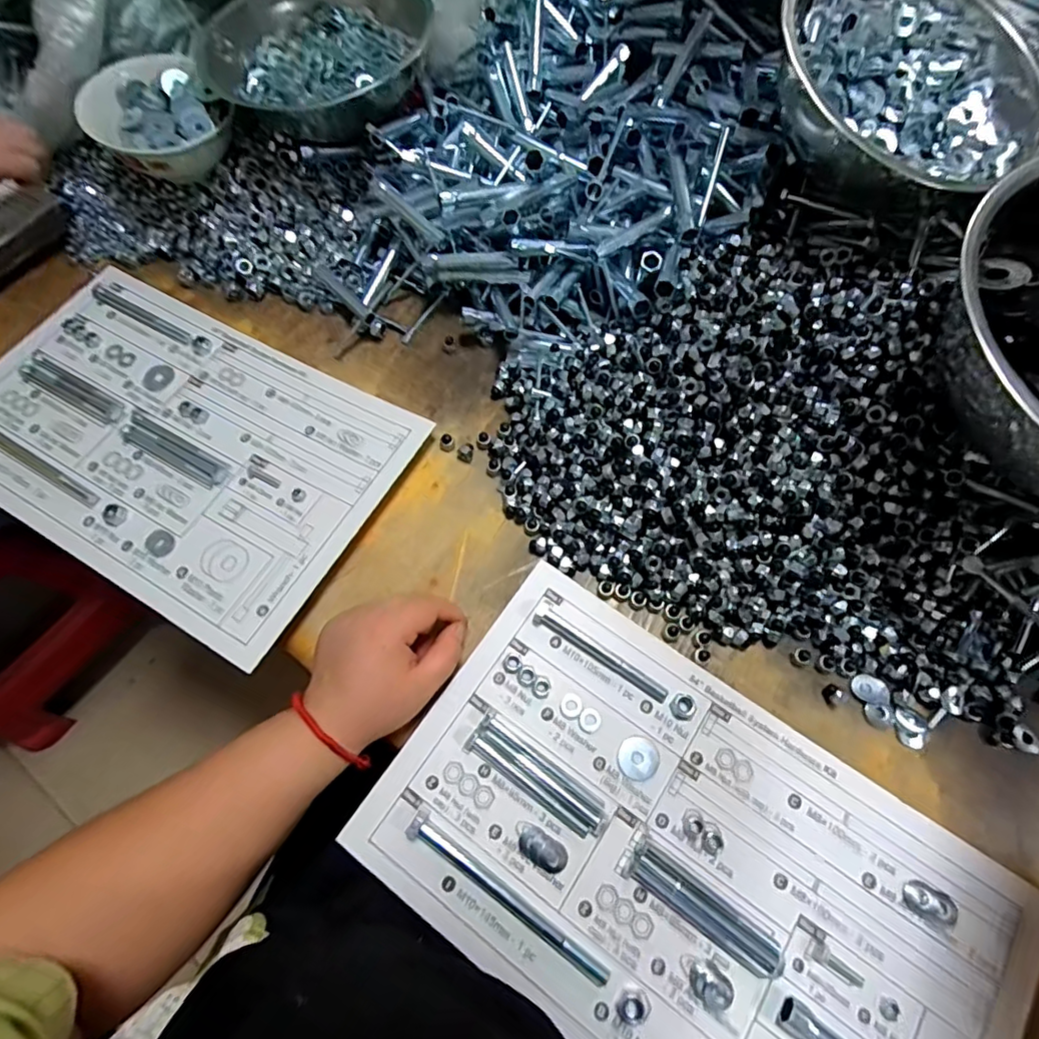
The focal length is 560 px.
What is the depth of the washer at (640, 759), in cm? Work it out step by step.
Edge pixels: (637, 736), (637, 782)
Actual size ≈ 3.2 cm
Size in the image = 782 - 736 = 46 px
Distance from the camera = focal length · actual size / size in the image = 560 · 3.2 / 46 = 39.0 cm
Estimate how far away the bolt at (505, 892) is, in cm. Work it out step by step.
Edge pixels: (411, 821), (608, 978)
Actual size ≈ 16.0 cm
Size in the image = √((608 - 411)² + (978 - 821)²) = 252 px
Distance from the camera = focal length · actual size / size in the image = 560 · 16.0 / 252 = 35.6 cm
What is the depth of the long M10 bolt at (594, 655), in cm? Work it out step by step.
Edge pixels: (535, 614), (665, 698)
Actual size ≈ 11.6 cm
Size in the image = √((665 - 535)² + (698 - 614)²) = 155 px
Distance from the camera = focal length · actual size / size in the image = 560 · 11.6 / 155 = 41.9 cm
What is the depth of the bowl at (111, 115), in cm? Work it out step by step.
Edge pixels: (74, 115), (233, 115)
Actual size ≈ 15.9 cm
Size in the image = 233 - 74 = 159 px
Distance from the camera = focal length · actual size / size in the image = 560 · 15.9 / 159 = 56.0 cm
